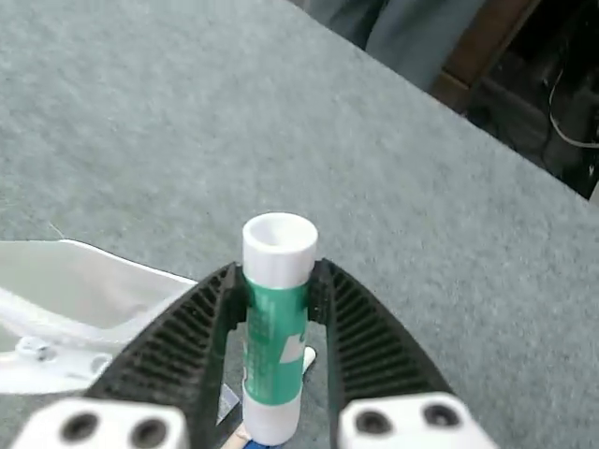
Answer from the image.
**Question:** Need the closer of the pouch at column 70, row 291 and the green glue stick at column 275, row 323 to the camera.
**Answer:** The green glue stick

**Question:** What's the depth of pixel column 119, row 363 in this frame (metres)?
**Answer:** 0.091 m

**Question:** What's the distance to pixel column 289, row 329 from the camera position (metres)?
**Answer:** 0.133 m

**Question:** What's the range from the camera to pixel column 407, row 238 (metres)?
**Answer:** 0.379 m

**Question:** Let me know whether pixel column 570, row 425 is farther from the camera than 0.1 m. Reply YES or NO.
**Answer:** YES

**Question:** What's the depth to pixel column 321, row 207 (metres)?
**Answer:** 0.381 m

